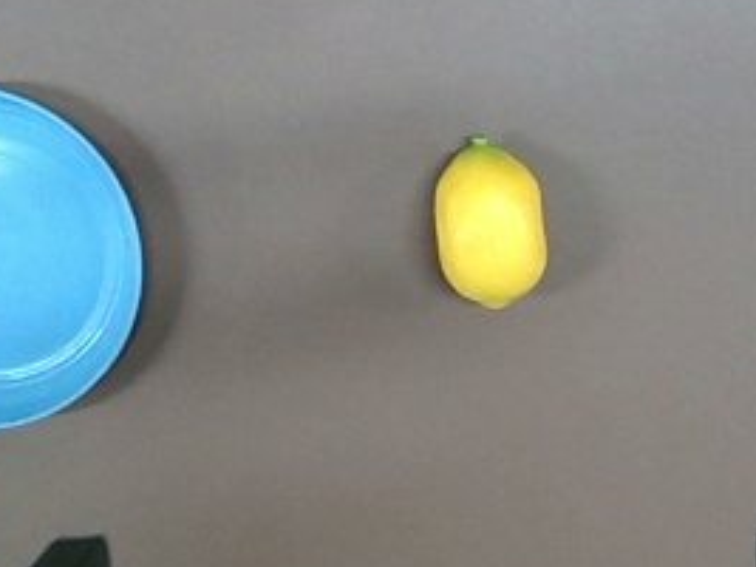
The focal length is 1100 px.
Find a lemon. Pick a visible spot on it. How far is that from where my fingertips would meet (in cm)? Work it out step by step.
Where the fingertips would meet: pixel (439, 548), depth ~ 16.4 cm
Lemon: pixel (488, 199), depth ~ 57.8 cm
Ahead = object depth - fingertip depth = 57.8 - 16.4 = 41.4 cm
Right of the fingertips ~ -0.1 cm
Down from the fingertips ~ -3.3 cm
Total distance = sqrt(ahead**2 + right**2 + down**2) = sqrt(41.4**2 + (-0.1)**2 + (-3.3)**2) = 41.5 cm
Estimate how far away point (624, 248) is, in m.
0.643
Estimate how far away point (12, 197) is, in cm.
63.4
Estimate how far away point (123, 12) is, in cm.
62.9
